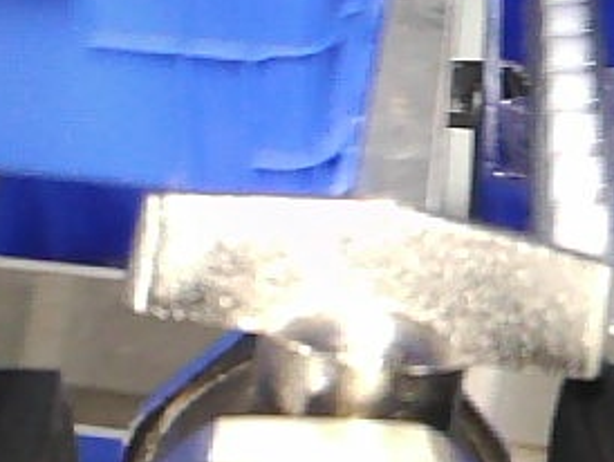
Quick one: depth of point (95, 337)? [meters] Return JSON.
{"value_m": 0.481}
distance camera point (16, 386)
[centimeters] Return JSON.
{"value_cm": 10.8}
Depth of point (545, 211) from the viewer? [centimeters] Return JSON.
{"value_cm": 45.7}
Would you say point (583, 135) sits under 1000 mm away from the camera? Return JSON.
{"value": true}
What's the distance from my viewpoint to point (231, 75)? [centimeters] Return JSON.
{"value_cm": 44.7}
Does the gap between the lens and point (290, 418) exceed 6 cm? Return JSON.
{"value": true}
